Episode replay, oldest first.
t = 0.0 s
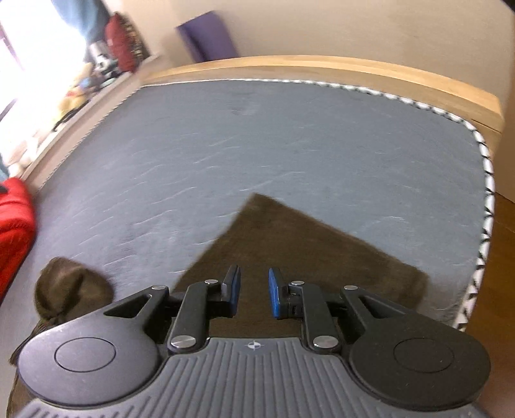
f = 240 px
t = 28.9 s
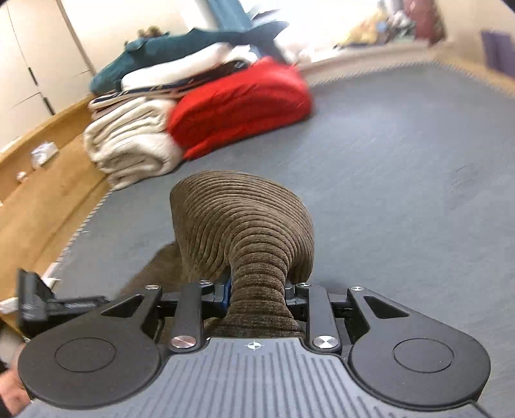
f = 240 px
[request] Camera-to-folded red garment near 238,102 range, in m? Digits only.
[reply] 0.808
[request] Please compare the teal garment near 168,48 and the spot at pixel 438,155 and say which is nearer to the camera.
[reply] spot at pixel 438,155
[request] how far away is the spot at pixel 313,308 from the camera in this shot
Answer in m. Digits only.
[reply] 0.077
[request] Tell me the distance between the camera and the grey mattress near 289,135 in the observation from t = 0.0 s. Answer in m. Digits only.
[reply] 0.399
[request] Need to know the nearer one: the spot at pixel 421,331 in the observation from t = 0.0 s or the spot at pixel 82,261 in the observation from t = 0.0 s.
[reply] spot at pixel 421,331 in the observation from t = 0.0 s
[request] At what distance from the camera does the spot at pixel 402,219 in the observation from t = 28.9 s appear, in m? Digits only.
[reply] 0.353
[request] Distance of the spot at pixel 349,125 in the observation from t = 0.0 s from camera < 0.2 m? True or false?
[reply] False
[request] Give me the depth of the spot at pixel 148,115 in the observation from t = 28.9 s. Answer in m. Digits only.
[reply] 0.953
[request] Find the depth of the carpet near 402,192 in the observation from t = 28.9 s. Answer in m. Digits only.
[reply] 0.398
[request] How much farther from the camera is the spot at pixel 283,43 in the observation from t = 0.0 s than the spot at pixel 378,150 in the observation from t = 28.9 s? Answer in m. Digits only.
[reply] 0.337
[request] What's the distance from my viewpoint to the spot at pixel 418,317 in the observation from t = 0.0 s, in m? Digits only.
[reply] 0.062
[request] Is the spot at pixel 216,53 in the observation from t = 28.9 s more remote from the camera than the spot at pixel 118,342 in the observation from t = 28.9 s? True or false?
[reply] True
